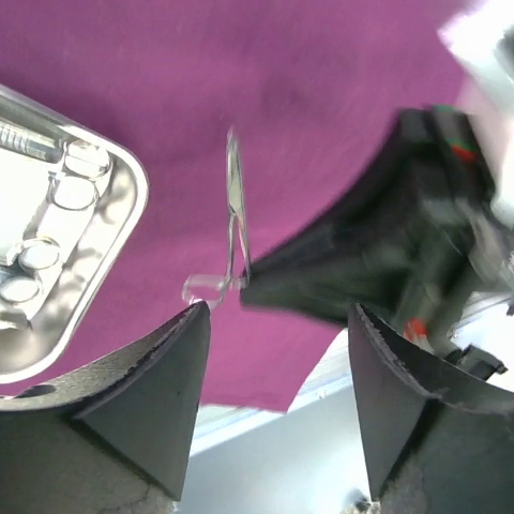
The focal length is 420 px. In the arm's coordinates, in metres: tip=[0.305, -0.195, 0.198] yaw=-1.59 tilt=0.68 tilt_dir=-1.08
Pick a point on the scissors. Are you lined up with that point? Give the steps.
Scissors: pixel (218, 284)
Where the gripper would land if lowered straight down: (154, 187)
Gap right in the picture: about 0.047 m
Gap up in the picture: about -0.110 m
Picture right, in the arm's axes = (cos(yaw), sin(yaw)) = (cos(-1.59), sin(-1.59)) = (-0.019, -1.000)
Picture up, in the arm's axes = (-sin(yaw), cos(yaw)) = (1.000, -0.019)
Move = gap right * picture right + gap up * picture up = 0.047 * (-0.019, -1.000) + (-0.110) * (1.000, -0.019) = (-0.111, -0.045) m
New position = tip + move = (0.305, -0.195) + (-0.111, -0.045) = (0.194, -0.240) m
Length of the move = sqrt((-0.111)^2 + (-0.045)^2) = 0.120 m
Lined up (within 0.02 m)? 0.120 >= 0.02, so no
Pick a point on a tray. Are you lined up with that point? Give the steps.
Tray: pixel (50, 195)
Where the gripper would land if lowered straight down: (154, 187)
Gap right in the picture: about -0.051 m
Gap up in the picture: about -0.007 m
Picture right, in the arm's axes = (cos(yaw), sin(yaw)) = (cos(-1.59), sin(-1.59)) = (-0.019, -1.000)
Picture up, in the arm's axes = (-sin(yaw), cos(yaw)) = (1.000, -0.019)
Move = gap right * picture right + gap up * picture up = -0.051 * (-0.019, -1.000) + (-0.007) * (1.000, -0.019) = (-0.006, 0.051) m
New position = tip + move = (0.305, -0.195) + (-0.006, 0.051) = (0.299, -0.144) m
Length of the move = sqrt((-0.006)^2 + 0.051^2) = 0.051 m
Lined up (within 0.02 m)? 0.051 >= 0.02, so no
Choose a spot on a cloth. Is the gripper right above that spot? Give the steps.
Cloth: pixel (310, 77)
Where the gripper would land if lowered straight down: (154, 187)
Gap right in the picture: about 0.140 m
Gap up in the picture: about 0.041 m
Picture right, in the arm's axes = (cos(yaw), sin(yaw)) = (cos(-1.59), sin(-1.59)) = (-0.019, -1.000)
Picture up, in the arm's axes = (-sin(yaw), cos(yaw)) = (1.000, -0.019)
Move = gap right * picture right + gap up * picture up = 0.140 * (-0.019, -1.000) + 0.041 * (1.000, -0.019) = (0.038, -0.141) m
New position = tip + move = (0.305, -0.195) + (0.038, -0.141) = (0.343, -0.336) m
Length of the move = sqrt(0.038^2 + (-0.141)^2) = 0.146 m
Lined up (within 0.02 m)? 0.146 >= 0.02, so no
